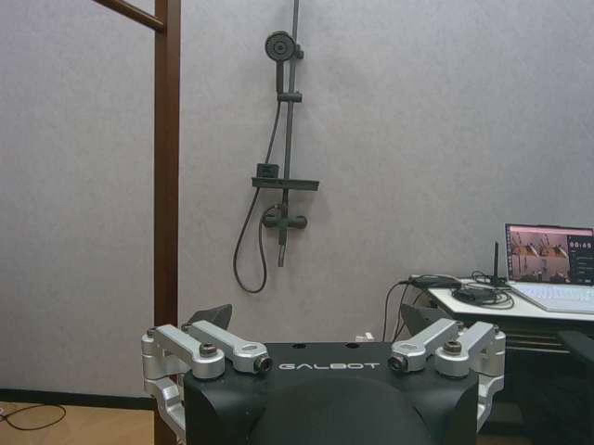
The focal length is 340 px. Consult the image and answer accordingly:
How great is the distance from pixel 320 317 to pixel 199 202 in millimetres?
725

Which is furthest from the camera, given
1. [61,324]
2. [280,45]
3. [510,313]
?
[61,324]

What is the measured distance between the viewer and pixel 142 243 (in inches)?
57.23

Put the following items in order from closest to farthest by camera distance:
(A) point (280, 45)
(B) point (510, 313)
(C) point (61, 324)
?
(B) point (510, 313), (A) point (280, 45), (C) point (61, 324)

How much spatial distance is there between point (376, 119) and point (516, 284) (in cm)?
82.0

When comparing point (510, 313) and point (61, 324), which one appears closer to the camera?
point (510, 313)

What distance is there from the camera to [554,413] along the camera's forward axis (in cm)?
97.7

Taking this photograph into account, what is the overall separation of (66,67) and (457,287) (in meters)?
1.78

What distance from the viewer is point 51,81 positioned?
1.39m

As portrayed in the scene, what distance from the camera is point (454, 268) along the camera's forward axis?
4.710ft

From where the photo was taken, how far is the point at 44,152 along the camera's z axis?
1420 mm

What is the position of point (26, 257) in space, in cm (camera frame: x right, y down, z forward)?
(-116.3, 16.8, 146.1)

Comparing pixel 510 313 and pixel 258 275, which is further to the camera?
pixel 258 275

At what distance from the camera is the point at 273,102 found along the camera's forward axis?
139.5cm

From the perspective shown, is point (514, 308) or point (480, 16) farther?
point (480, 16)

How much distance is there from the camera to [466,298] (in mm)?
1087

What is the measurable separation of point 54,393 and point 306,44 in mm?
1906

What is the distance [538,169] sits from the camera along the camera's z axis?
4.573 feet

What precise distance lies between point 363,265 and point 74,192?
1.28 metres

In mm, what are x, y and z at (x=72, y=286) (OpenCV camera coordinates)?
(-964, 301, 1472)

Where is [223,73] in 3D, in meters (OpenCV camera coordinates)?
(-0.280, -0.603, 1.388)

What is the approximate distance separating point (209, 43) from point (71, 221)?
3.151 ft

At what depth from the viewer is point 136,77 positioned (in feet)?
4.57
